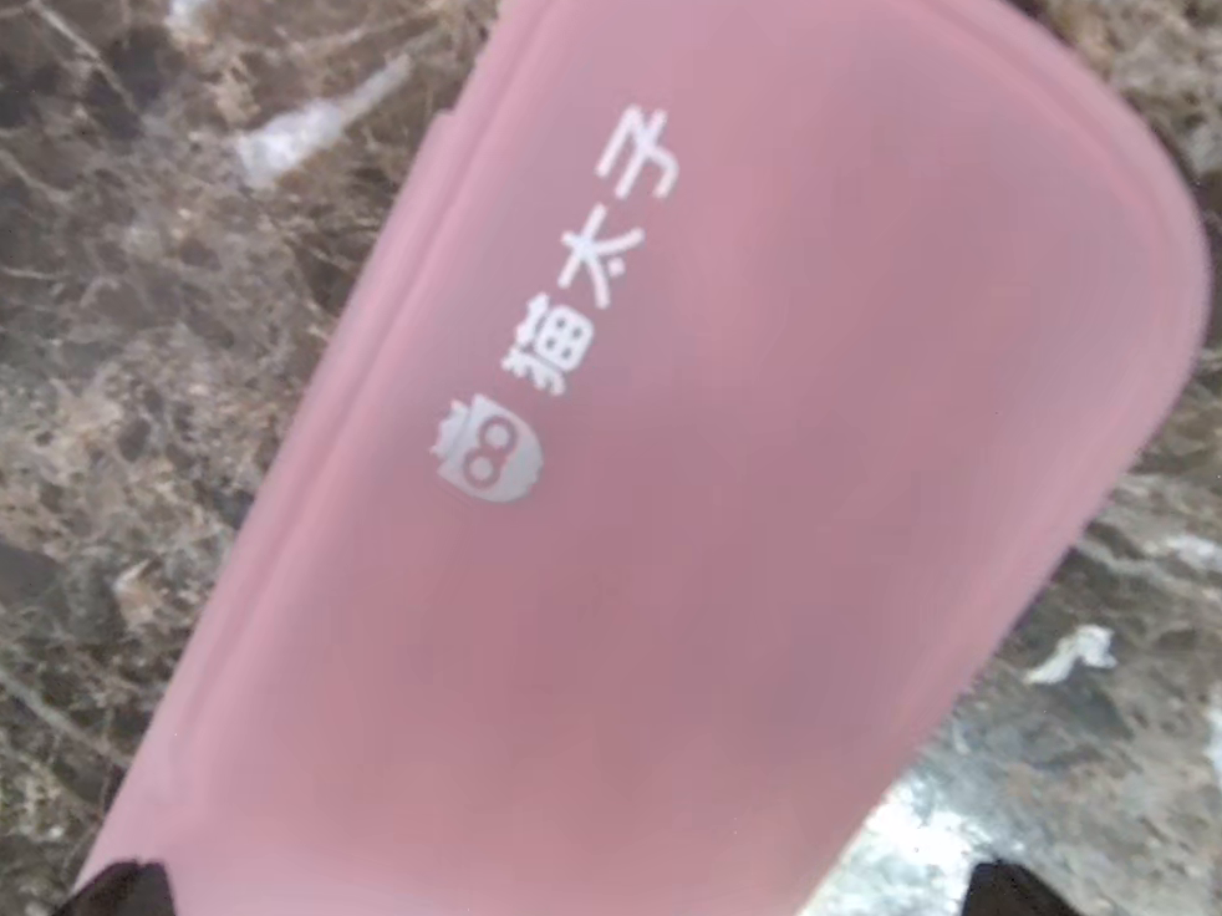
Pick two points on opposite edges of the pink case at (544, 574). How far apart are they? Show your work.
Actual span ≈ 7.2 cm
Opposite edges: (293, 430), (894, 777)
Apparent span = √((894 − 293)² + (777 − 430)²) = 694 px
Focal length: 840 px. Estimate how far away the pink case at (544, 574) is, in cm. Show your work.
Depth = focal length × actual span / apparent span = 840 × 7.2 / 694 = 8.7 cm
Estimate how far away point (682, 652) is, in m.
0.086
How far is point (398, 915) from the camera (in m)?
0.096
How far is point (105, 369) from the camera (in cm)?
10.5
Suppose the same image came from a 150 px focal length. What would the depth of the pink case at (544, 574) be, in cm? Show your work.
Depth = focal length × actual span / apparent span = 150 × 7.2 / 694 = 1.6 cm
